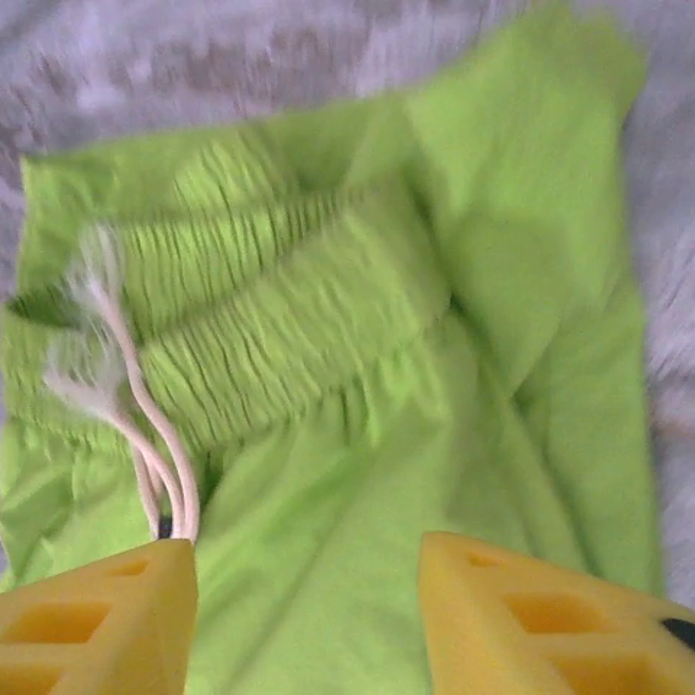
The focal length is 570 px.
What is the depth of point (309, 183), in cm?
23.4
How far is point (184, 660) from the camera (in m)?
0.084
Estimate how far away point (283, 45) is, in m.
0.260
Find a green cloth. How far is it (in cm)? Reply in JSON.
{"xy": [381, 300], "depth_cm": 17.8}
